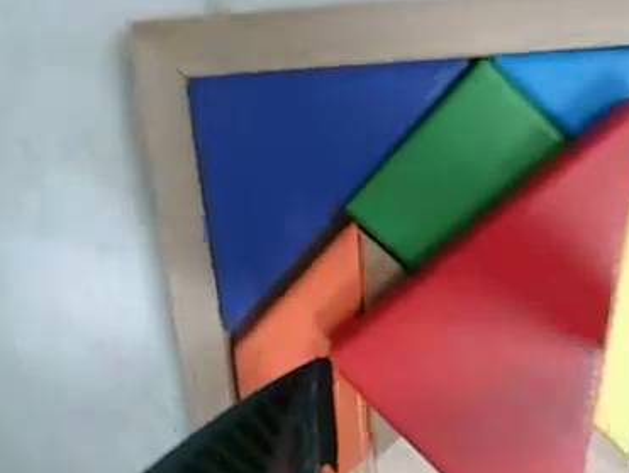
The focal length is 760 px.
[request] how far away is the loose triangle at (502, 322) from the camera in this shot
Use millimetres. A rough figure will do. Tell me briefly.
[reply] Depth: 135 mm.
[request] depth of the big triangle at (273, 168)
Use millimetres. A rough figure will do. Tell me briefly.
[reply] Around 137 mm.
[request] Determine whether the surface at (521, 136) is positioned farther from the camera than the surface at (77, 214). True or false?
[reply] false
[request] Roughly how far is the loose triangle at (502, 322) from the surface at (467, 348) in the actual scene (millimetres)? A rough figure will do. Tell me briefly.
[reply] About 8 mm, straight-line.
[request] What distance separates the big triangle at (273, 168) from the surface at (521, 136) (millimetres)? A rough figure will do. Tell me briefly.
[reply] Around 43 mm.
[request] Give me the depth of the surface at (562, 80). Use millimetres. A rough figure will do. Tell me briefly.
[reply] Depth: 127 mm.
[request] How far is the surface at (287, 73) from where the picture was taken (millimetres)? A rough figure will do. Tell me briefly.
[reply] 131 mm, roughly.
